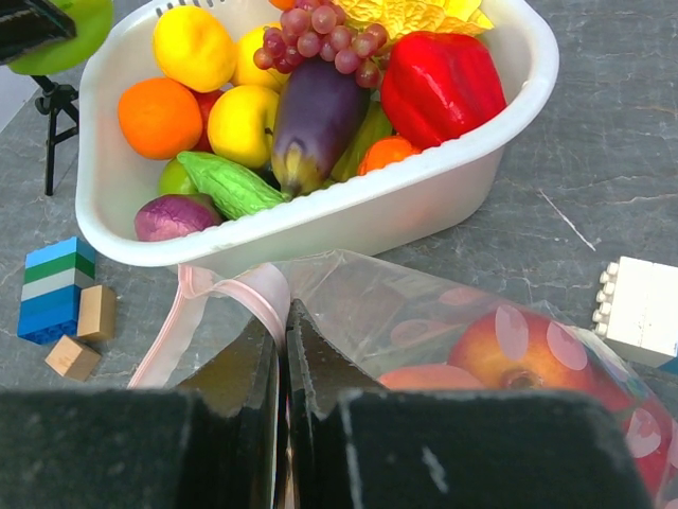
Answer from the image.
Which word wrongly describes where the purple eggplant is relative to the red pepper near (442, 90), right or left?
Right

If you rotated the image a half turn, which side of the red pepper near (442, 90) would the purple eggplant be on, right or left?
Right

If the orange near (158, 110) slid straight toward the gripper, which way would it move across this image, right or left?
Right

